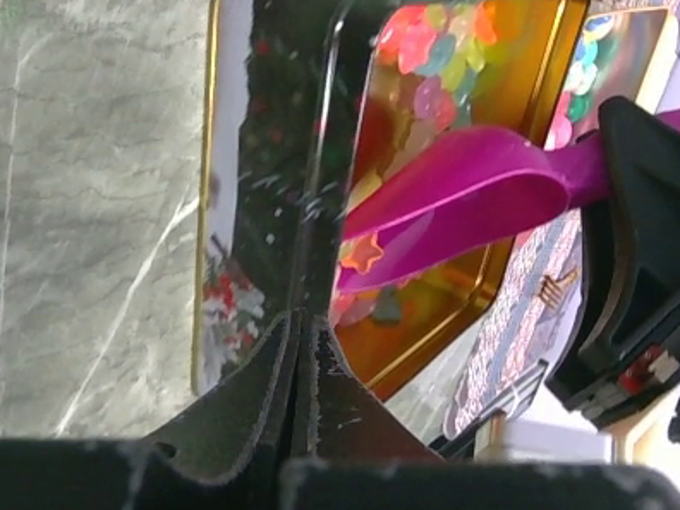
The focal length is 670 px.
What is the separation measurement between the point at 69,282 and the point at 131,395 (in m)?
0.060

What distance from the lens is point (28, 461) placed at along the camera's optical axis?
0.110ft

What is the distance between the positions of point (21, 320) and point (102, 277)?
2.6cm

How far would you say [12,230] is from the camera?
16.8 cm

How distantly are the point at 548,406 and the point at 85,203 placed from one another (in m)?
0.920

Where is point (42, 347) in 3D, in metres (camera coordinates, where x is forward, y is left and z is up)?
(0.192, 0.086, -0.027)

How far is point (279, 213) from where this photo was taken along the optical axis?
19.6 centimetres

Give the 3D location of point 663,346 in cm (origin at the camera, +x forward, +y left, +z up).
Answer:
(23.4, -11.3, -3.2)

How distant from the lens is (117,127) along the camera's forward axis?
181mm

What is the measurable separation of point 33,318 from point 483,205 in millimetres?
184

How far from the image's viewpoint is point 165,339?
0.237 metres

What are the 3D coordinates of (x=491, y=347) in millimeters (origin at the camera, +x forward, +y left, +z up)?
(648, -146, -89)

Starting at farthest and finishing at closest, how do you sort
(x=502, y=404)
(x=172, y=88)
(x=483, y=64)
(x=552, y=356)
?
(x=552, y=356), (x=502, y=404), (x=483, y=64), (x=172, y=88)

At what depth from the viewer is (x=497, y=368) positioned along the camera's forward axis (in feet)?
2.284

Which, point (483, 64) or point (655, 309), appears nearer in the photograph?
point (655, 309)

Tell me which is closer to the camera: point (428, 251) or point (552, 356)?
point (428, 251)

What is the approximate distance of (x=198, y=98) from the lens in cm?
20.1

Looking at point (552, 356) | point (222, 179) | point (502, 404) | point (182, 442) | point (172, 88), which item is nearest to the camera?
point (182, 442)

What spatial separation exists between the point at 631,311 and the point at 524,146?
7.6 centimetres

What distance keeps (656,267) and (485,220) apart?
71 millimetres

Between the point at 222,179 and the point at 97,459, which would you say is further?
the point at 222,179

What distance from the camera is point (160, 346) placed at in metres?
0.236

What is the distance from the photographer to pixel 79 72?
0.541ft
